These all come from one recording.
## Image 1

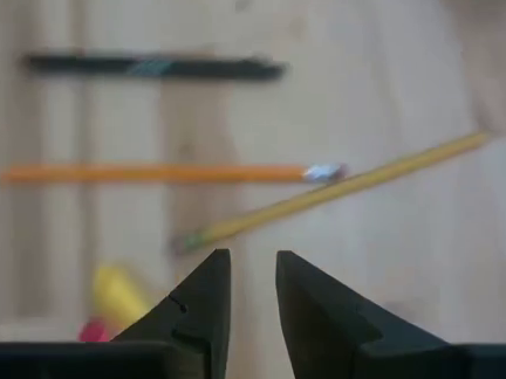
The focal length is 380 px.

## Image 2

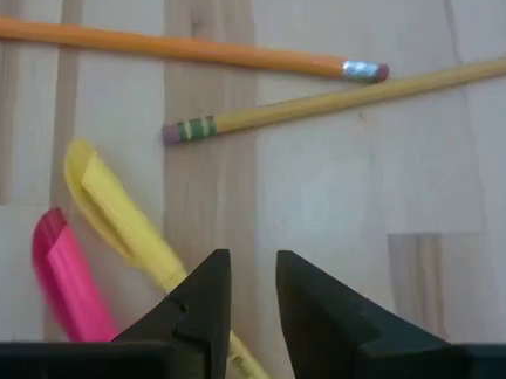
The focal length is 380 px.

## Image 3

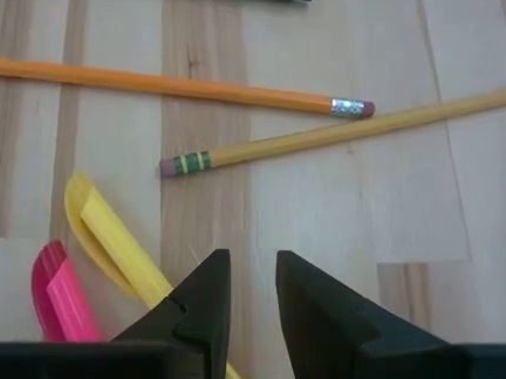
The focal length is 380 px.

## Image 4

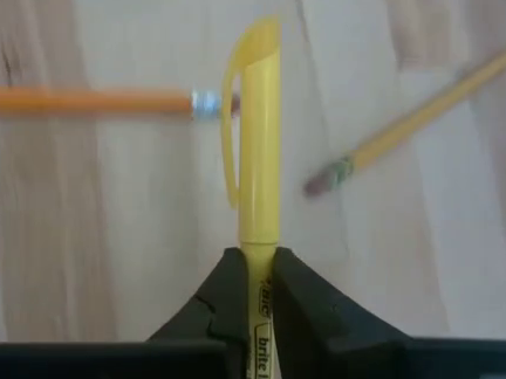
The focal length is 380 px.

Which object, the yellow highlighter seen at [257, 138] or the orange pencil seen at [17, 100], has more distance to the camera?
the orange pencil
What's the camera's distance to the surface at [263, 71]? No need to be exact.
about 4 inches
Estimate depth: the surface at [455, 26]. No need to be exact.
about 8 inches
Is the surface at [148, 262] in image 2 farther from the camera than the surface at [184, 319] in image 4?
yes
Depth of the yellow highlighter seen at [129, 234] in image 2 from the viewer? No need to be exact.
about 5 inches
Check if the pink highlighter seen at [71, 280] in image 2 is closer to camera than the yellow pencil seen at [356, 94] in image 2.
yes
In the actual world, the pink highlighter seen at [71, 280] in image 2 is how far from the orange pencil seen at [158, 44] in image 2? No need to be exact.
about 4 inches
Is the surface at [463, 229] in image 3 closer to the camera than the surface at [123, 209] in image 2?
no
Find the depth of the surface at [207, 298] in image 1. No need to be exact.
about 3 inches
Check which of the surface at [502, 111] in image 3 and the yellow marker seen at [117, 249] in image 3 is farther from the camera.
the surface at [502, 111] in image 3
